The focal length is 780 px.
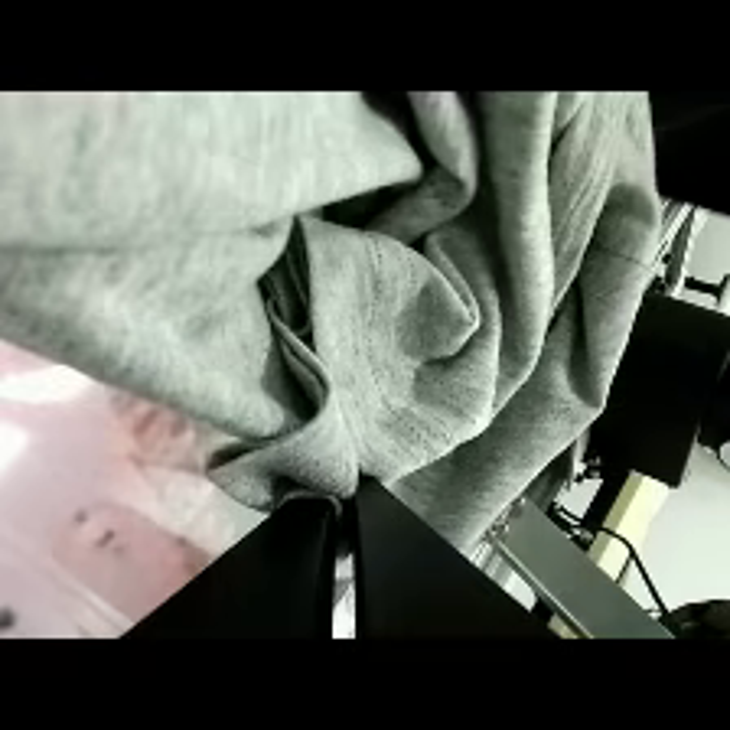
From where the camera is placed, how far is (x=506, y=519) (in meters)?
0.462

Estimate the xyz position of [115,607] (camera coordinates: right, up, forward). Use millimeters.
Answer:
(-57, -59, 199)

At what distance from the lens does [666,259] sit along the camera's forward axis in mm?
611

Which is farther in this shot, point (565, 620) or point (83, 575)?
point (565, 620)

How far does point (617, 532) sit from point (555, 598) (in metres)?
0.465

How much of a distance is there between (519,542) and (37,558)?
33.3 cm

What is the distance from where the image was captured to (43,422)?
0.157 m

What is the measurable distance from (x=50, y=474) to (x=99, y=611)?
0.158ft

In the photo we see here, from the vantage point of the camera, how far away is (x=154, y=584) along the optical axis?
209 millimetres

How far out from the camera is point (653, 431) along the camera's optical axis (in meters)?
0.545

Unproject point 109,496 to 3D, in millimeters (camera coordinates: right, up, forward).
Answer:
(-53, -28, 181)

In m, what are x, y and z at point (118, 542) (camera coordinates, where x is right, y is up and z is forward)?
(-0.054, -0.040, 0.190)

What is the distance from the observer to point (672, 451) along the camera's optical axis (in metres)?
0.547

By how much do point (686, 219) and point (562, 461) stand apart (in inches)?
9.09

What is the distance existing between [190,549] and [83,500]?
1.95 inches

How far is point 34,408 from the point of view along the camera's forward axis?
0.154m

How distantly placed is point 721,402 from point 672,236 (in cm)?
14.6

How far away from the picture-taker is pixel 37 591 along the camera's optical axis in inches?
6.87

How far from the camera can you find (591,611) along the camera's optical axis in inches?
16.68
